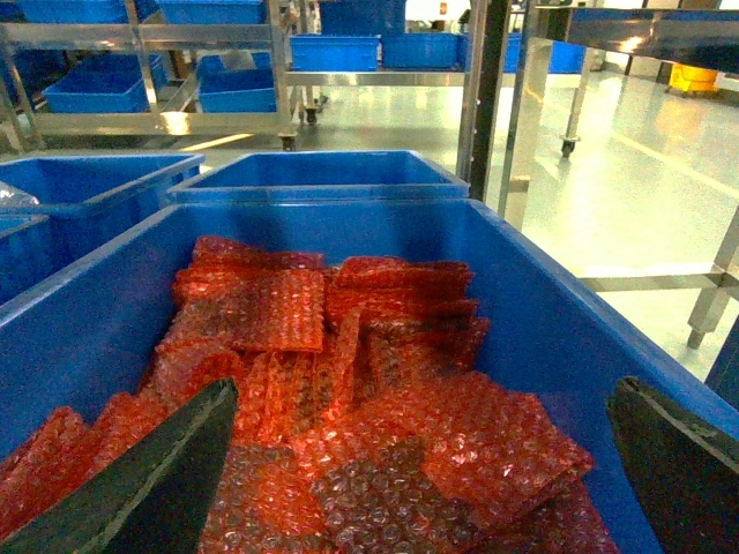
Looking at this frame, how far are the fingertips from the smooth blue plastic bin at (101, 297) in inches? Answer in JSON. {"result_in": 12.6}
